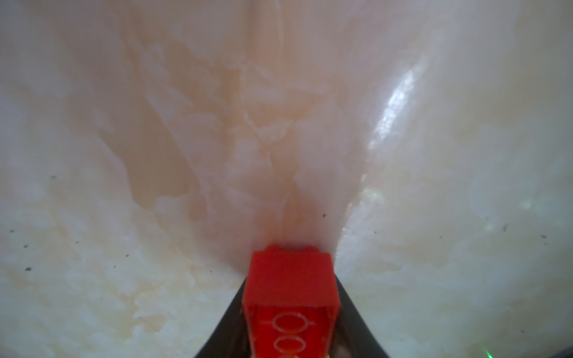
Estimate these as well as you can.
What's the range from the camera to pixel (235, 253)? About 0.092 m
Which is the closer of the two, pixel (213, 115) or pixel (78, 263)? Pixel (213, 115)
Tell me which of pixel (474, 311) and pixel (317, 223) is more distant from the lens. Pixel (474, 311)
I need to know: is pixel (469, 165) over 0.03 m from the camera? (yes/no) Yes
